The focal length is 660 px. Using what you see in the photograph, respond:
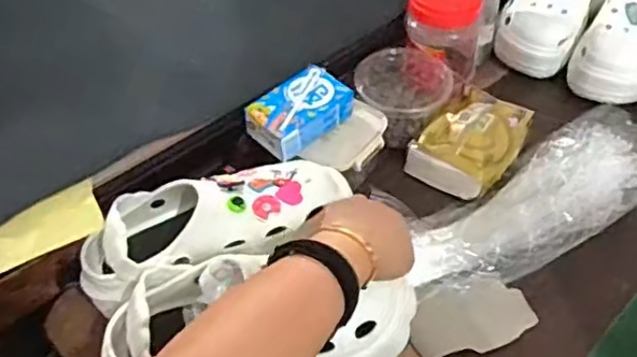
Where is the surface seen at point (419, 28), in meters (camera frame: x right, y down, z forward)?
(0.124, -0.186, 0.814)

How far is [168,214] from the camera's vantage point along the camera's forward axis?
66.7 centimetres

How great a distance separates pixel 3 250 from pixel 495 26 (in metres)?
0.656

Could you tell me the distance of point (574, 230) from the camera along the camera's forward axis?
69.7cm

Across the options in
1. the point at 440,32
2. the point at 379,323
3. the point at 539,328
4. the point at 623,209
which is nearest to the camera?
the point at 379,323

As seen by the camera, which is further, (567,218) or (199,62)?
(199,62)

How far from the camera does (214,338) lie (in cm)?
38.5

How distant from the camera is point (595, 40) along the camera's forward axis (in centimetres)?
83.1

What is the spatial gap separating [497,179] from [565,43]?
0.812ft

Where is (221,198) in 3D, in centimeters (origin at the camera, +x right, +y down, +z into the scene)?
(-9.1, 1.9, 61.1)

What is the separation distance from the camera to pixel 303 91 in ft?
2.383

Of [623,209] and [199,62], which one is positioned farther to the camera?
[199,62]

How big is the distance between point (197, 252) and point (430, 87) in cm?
35.5

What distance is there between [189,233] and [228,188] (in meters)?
0.060

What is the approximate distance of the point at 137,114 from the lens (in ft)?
2.502

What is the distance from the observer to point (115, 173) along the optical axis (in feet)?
2.150

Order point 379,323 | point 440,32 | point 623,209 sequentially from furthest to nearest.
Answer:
1. point 440,32
2. point 623,209
3. point 379,323

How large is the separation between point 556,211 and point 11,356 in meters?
0.611

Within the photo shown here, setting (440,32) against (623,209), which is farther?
(440,32)

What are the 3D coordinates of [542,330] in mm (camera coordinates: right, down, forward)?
(218, 148, 640)

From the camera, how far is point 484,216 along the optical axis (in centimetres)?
70.5

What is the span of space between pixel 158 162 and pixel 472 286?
34.6 cm

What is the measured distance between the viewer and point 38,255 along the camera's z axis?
60.2 centimetres
